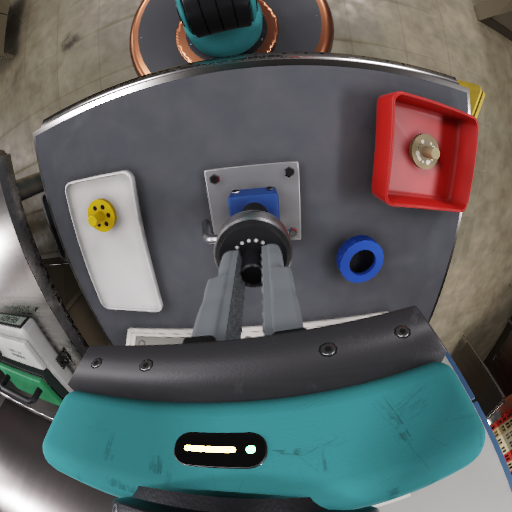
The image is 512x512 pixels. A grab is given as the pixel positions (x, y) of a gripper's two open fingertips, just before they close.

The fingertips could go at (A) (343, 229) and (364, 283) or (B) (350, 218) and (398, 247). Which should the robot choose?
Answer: A

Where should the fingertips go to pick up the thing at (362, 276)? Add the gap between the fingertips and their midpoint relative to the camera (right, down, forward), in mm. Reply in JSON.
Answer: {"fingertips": [[333, 275], [383, 237]], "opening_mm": 81, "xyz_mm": [130, 1, 291]}

